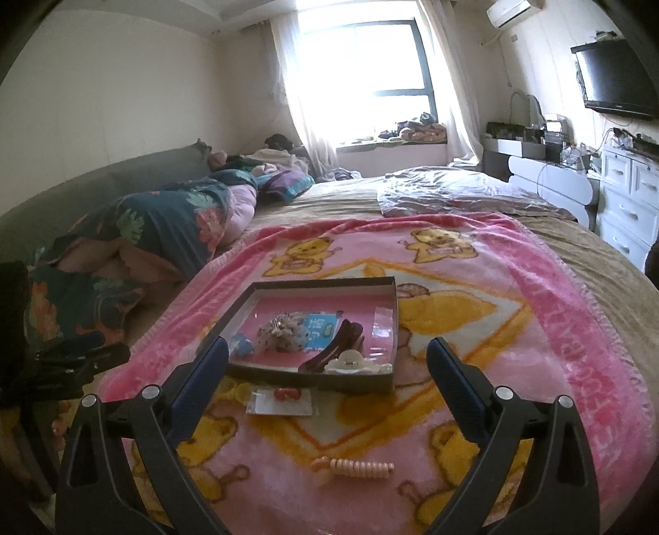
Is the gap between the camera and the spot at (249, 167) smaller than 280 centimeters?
yes
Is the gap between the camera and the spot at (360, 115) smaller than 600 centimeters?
yes
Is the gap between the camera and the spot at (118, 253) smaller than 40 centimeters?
no
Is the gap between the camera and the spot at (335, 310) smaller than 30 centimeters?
no
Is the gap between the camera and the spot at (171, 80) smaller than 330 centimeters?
yes
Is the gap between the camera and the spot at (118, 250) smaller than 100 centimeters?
yes
